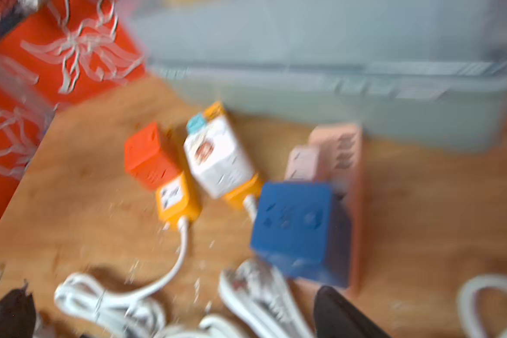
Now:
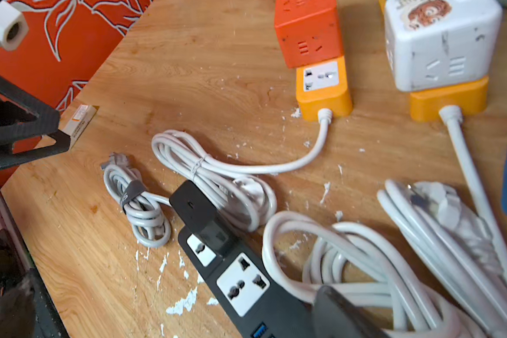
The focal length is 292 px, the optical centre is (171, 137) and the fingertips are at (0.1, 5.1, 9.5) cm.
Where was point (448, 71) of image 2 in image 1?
[231, 180]
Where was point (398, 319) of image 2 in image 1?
out of view
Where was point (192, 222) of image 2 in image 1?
out of view
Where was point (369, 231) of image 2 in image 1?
[220, 320]
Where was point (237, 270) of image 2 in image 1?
out of view
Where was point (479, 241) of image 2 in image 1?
[276, 300]
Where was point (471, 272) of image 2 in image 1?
[274, 328]
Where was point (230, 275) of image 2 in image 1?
out of view
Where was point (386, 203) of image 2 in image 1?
[222, 294]
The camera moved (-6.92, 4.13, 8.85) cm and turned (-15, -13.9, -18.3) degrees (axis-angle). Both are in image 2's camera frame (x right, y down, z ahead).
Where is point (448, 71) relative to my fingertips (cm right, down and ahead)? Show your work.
Same point in image 1: (231, 180)
Lens distortion: small
With the camera's turn undone = (231, 180) rotated by (15, 13.9, 18.3) degrees = (302, 134)
Disparity in x = 302 - 448 = -146 px
Pixels from centre = 302 - 171 = 131 px
Depth = (focal length · move right - pixels from centre · move ahead) / disparity = (292 · (-6.92) - 131 · 8.85) / (-146) = (-2020.64 - 1159.35) / (-146) = -3179.99 / (-146) = 21.8 cm
Right of the camera ≈ 20.8 cm
Down from the camera ≈ -4.6 cm
From the fingertips = (right, down, depth) - fingertips = (20.8, -4.6, 21.8) - (0.1, 5.1, 9.5) = (20.7, -9.7, 12.3) cm
Between the fingers? no
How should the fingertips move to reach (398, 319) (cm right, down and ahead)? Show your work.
Same point in image 1: out of view, so can't triangulate
Depth by eye ≈ 17.8 cm
Right of the camera ≈ 13.9 cm
Down from the camera ≈ 10.4 cm
From the fingertips = (right, down, depth) - fingertips = (13.9, 10.4, 17.8) - (0.1, 5.1, 9.5) = (13.8, 5.3, 8.3) cm
Between the fingers? no
